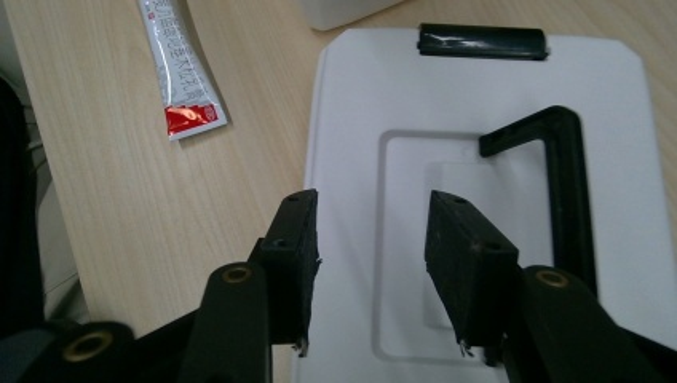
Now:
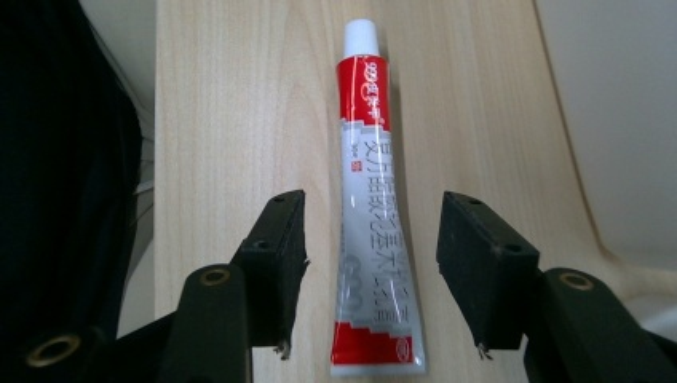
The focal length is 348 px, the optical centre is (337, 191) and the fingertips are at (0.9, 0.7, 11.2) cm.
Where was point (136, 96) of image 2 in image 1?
[7, 77]
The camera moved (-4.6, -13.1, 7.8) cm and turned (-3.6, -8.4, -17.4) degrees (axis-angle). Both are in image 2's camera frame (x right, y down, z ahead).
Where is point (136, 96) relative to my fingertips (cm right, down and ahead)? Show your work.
Match in image 1: (7, 77)
Lens distortion: small
With the camera's turn undone = (7, 77) rotated by (3.6, 8.4, 17.4) degrees = (130, -13)
Disparity in y = -13 − 96 = -109 px
Pixels from centre = -13 − 191 = -204 px
Depth = (focal length × move down − pixels from centre × move ahead) / disparity = (348 × (-13.1) − (-204) × 7.8) / (-109) = (-4558.8 − (-1591.2)) / (-109) = -2967.6 / (-109) = 27.2 cm
Right of the camera ≈ -15.9 cm
Down from the camera ≈ -7.5 cm
From the fingertips = (right, down, depth) − fingertips = (-15.9, -7.5, 27.2) − (0.9, 0.7, 11.2) = (-16.8, -8.2, 16.0) cm
If I closed now, would that point be between the fingertips? no
